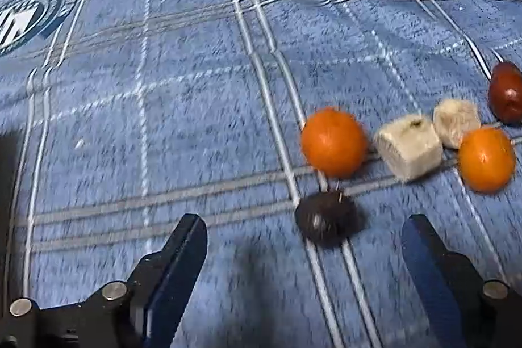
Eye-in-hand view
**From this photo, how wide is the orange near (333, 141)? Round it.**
0.03 meters

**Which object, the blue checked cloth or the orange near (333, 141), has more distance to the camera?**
the blue checked cloth

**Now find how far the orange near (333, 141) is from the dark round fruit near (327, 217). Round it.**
0.03 meters

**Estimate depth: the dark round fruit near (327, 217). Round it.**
0.14 meters

